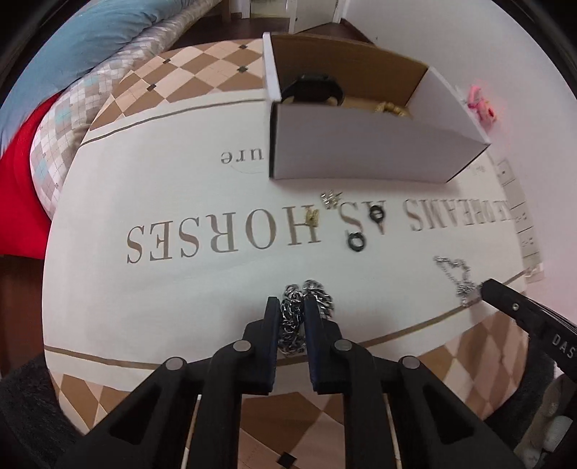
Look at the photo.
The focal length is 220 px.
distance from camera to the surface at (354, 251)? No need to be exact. ~15 cm
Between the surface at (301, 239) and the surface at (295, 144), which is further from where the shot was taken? The surface at (301, 239)
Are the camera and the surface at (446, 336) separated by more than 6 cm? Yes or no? Yes
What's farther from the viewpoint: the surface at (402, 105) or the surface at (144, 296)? The surface at (402, 105)
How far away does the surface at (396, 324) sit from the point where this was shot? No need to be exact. ~14 cm
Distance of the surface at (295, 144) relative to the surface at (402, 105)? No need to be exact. ~19 cm
